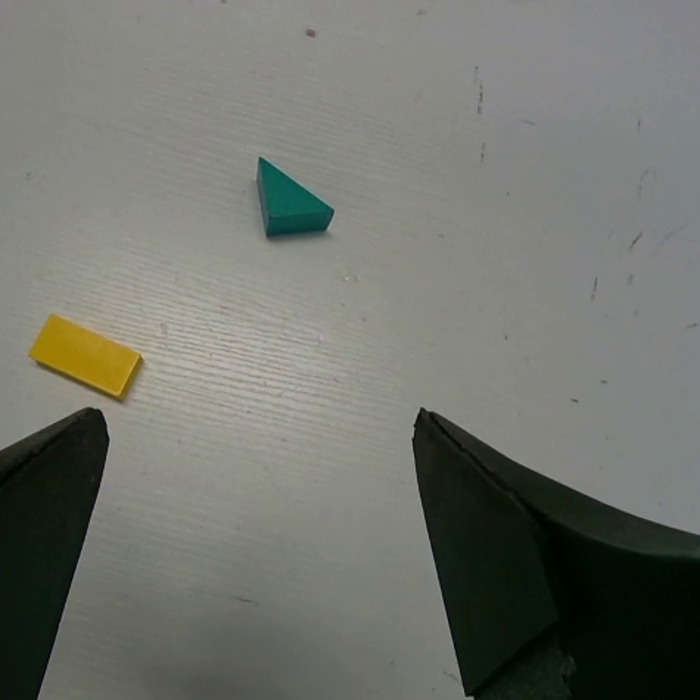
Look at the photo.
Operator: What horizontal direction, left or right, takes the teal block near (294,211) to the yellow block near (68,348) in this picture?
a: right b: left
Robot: b
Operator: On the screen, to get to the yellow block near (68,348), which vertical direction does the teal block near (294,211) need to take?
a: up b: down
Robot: b
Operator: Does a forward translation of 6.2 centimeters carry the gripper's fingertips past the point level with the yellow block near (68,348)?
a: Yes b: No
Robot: b
